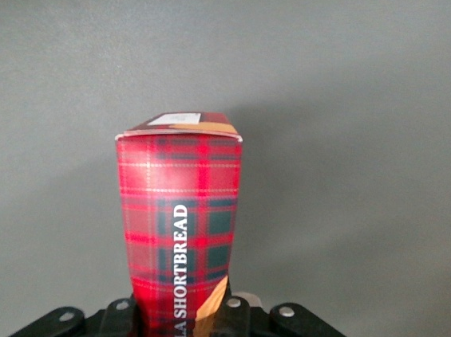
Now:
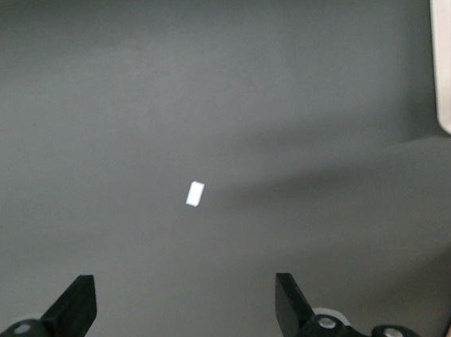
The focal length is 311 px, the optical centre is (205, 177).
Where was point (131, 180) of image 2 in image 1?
[93, 203]
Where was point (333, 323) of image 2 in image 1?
on the gripper
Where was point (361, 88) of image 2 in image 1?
[403, 36]
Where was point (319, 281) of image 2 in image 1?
[361, 299]
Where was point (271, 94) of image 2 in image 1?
[283, 56]
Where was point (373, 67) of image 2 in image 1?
[419, 3]
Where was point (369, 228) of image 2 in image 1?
[420, 223]
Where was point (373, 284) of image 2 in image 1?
[427, 292]
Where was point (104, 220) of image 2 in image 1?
[62, 264]
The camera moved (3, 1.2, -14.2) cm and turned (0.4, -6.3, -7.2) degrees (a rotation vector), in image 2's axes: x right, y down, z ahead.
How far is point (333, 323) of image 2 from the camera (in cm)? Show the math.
Match in image 1: it moves with the camera, so can't triangulate
Depth by eye ≈ 10.1 cm
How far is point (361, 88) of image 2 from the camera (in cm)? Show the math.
Match in image 1: (403, 36)
Lens distortion: small
Without the rotation = (403, 36) rotated by (-0.4, 6.3, 7.2) degrees = (472, 57)
Disparity in x = 472 − 361 = 111 px
Pixels from centre = 472 − 205 = 267 px
Depth = (focal length × move right − pixels from centre × move ahead) ÷ disparity = (311 × 3 − 267 × (-14.2)) ÷ 111 = (933 − (-3791.4)) ÷ 111 = 4724.4 ÷ 111 = 42.6 cm
